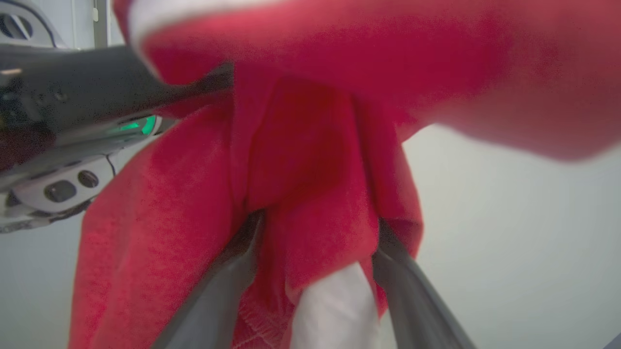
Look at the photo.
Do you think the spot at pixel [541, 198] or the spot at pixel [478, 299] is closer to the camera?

Looks like the spot at pixel [541, 198].

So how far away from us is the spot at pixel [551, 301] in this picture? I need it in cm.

Maybe 51.0 cm.

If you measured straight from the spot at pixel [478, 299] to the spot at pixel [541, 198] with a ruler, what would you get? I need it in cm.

Around 29.6 cm, point to point.

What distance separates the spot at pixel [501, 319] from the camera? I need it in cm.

Close to 57.5 cm.

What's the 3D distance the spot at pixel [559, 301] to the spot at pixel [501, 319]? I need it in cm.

Around 13.3 cm, point to point.

